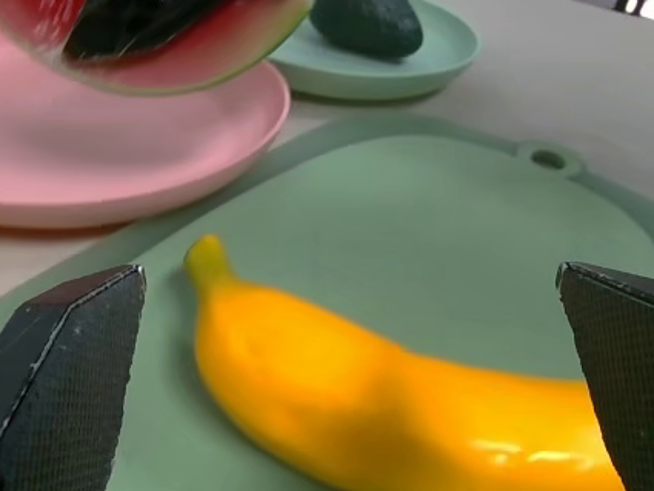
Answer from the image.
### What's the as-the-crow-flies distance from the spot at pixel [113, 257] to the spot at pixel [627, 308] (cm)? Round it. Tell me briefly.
Roughly 18 cm in a straight line.

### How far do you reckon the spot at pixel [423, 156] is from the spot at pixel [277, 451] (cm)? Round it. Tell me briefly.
I get 20 cm.

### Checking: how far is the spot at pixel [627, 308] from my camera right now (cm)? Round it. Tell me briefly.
The depth is 8 cm.

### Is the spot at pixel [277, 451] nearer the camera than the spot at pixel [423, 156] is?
Yes.

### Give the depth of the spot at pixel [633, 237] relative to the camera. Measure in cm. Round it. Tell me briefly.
Looks like 28 cm.

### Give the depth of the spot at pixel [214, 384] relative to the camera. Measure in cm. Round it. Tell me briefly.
Close to 16 cm.

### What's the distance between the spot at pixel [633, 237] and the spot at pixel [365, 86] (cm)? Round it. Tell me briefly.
Close to 16 cm.

